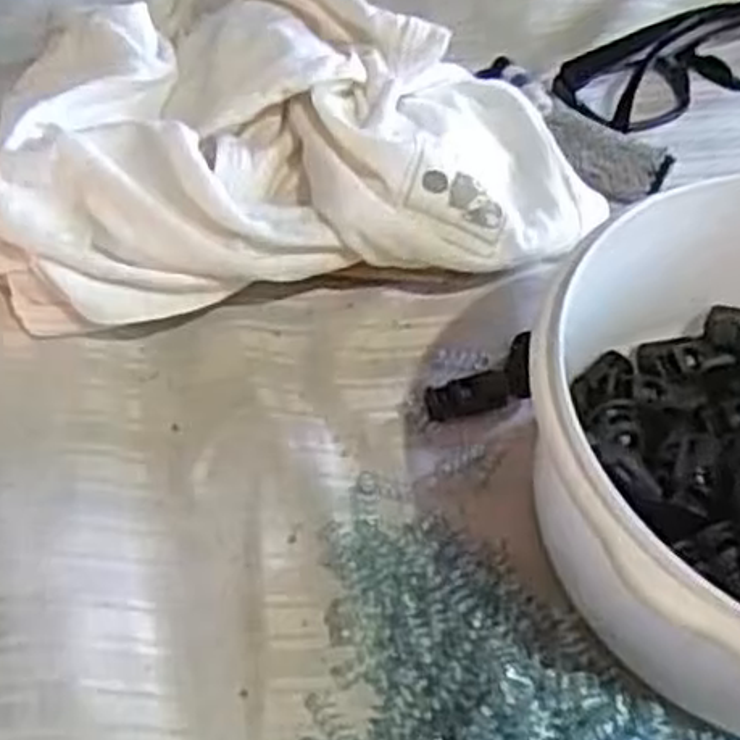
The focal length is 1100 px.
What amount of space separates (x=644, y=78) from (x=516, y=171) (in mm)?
104

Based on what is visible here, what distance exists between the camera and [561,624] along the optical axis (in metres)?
0.323

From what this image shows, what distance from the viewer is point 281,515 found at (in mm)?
345

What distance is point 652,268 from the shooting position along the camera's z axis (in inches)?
13.99

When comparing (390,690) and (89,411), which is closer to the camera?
(390,690)

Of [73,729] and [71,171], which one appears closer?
[73,729]

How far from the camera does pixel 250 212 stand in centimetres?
36.4

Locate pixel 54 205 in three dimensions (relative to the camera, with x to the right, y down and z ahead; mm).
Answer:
(-104, -54, 352)

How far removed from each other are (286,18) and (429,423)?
16.3 cm

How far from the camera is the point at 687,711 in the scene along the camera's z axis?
0.310m

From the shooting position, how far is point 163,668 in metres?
0.313

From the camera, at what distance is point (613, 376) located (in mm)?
366

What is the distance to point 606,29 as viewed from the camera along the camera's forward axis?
1.616ft

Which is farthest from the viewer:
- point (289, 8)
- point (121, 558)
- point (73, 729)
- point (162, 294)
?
point (289, 8)

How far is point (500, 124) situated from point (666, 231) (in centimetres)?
10.6

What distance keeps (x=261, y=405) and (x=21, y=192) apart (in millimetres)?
106

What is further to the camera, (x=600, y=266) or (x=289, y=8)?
(x=289, y=8)

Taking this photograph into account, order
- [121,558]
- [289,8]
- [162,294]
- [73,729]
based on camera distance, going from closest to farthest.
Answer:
[73,729], [121,558], [162,294], [289,8]

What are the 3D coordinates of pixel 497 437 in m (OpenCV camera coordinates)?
(0.041, 0.022, 0.367)

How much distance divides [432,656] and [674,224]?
0.148 metres

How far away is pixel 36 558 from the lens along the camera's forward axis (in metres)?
0.320

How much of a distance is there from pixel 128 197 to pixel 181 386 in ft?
0.217

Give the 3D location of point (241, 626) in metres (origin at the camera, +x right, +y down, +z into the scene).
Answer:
(-0.038, 0.074, 0.323)
